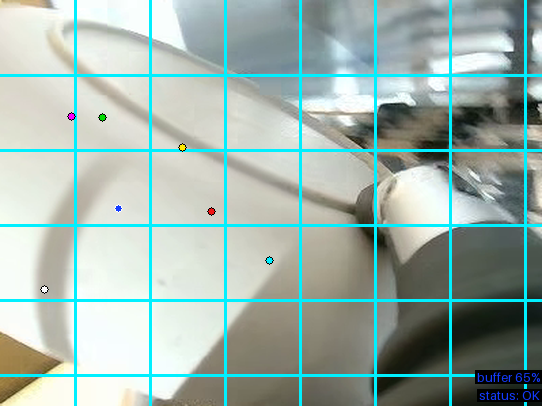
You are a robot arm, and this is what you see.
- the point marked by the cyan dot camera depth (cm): 9.1
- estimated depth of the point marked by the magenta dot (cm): 9.1
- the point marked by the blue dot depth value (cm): 8.5
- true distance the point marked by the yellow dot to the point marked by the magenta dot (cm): 2.3
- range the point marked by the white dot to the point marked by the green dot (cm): 3.8
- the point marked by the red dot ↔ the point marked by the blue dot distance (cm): 1.8
